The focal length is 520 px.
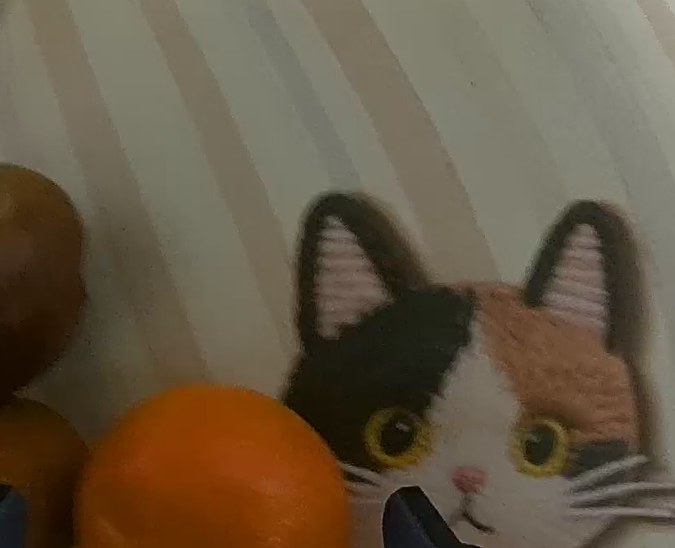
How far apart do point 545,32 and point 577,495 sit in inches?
4.93

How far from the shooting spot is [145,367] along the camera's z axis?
140 mm

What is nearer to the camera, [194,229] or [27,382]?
[27,382]

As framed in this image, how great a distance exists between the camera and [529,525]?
126 mm

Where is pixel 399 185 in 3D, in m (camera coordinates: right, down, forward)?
(0.017, -0.023, 0.133)

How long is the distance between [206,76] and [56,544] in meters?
0.140

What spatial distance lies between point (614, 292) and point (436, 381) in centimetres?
5.5

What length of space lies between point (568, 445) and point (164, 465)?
0.339 feet

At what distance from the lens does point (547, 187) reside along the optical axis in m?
0.128

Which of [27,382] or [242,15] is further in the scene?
[242,15]

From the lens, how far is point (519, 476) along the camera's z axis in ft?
0.416

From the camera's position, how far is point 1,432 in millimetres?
108

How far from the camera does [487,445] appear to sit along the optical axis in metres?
0.128

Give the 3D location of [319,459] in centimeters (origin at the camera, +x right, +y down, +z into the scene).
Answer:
(-0.3, 3.8, 10.4)

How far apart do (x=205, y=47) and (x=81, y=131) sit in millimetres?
47

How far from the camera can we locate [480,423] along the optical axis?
12.9cm

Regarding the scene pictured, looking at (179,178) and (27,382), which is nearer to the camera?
(27,382)

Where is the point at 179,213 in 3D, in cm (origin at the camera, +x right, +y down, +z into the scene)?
(-4.3, -1.7, 14.0)

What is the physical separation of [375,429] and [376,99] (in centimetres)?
8.6

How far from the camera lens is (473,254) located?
130 millimetres

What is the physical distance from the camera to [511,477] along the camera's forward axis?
0.417ft
